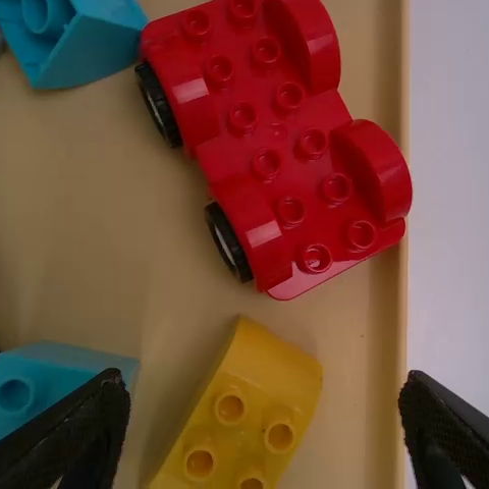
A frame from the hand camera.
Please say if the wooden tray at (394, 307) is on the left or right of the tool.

Hmm, right.

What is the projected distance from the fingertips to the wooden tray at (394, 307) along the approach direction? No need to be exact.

Around 5 cm forward.

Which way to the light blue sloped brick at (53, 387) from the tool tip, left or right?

Left, that's it.

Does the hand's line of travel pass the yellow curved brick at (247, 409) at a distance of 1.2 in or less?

Yep.

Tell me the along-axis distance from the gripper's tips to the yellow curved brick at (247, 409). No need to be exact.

Close to 1 cm.

